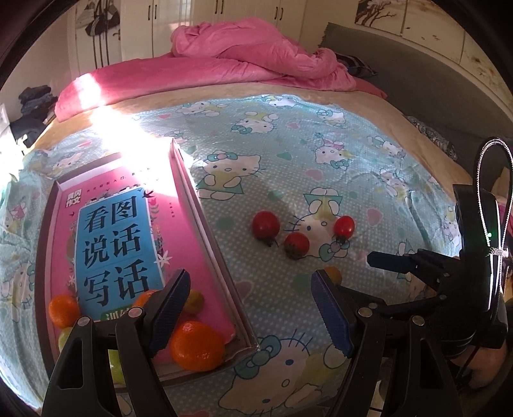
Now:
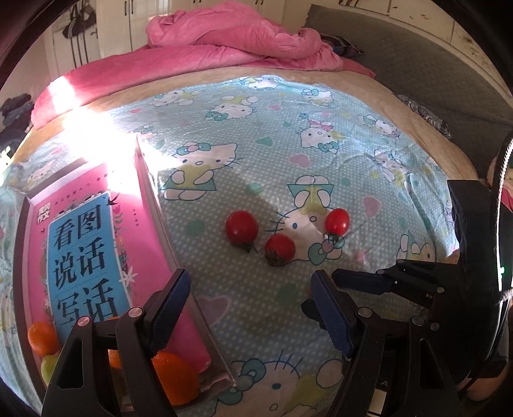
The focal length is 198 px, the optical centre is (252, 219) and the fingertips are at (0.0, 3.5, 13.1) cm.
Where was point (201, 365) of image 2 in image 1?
[226, 336]
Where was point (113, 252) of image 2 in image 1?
[149, 238]
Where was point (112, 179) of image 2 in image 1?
[147, 175]
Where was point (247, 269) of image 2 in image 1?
[268, 260]
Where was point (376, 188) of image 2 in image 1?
[379, 202]
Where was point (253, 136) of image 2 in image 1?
[274, 150]
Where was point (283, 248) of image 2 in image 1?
[300, 243]
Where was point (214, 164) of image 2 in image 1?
[241, 172]
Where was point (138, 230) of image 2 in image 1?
[174, 221]
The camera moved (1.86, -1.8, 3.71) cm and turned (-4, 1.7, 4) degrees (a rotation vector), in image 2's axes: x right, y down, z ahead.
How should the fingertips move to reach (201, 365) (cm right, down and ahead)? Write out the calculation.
Same point in image 1: (226, 336)
Lens distortion: too large to triangulate
Depth ~ 11.7 cm
Right of the camera ~ -3.9 cm
Down from the camera ~ 11.0 cm
Offset = (right, down, depth) - fingertips = (-3.9, 11.0, 11.7) - (0.0, 3.5, 13.1) = (-3.9, 7.5, -1.4) cm
Between the fingers? no
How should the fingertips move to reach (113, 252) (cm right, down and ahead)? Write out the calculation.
Same point in image 1: (149, 238)
Lens distortion: too large to triangulate
Depth ~ 15.9 cm
Right of the camera ~ -13.8 cm
Down from the camera ~ 3.3 cm
Offset = (right, down, depth) - fingertips = (-13.8, 3.3, 15.9) - (0.0, 3.5, 13.1) = (-13.8, -0.2, 2.8) cm
Between the fingers? no
